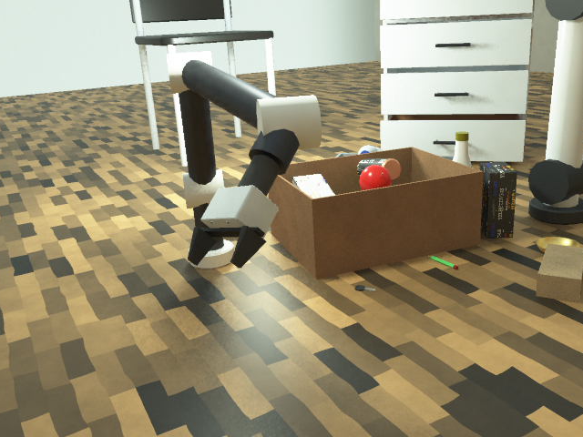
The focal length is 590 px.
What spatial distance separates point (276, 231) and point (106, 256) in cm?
39.9

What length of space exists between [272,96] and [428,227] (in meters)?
0.537

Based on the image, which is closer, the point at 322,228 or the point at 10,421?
the point at 10,421

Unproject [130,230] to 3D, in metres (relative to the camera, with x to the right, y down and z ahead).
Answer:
(-0.417, 0.032, 1.552)

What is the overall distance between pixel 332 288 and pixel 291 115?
0.449 m

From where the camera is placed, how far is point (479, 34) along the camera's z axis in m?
1.850

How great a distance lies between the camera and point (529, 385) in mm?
815

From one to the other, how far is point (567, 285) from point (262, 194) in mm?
611

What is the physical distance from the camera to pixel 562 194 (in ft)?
4.496

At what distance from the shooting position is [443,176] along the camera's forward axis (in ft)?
4.606

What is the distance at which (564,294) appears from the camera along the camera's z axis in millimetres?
1036

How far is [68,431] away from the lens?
2.618 feet

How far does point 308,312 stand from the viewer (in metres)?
1.064

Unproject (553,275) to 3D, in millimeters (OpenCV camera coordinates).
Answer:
(470, 102, 1036)

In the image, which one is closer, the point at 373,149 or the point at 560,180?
the point at 560,180

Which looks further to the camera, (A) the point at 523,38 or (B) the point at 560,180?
(A) the point at 523,38

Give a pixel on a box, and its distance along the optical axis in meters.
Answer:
(561,273), 1.040 meters

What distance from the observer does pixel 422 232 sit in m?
1.251
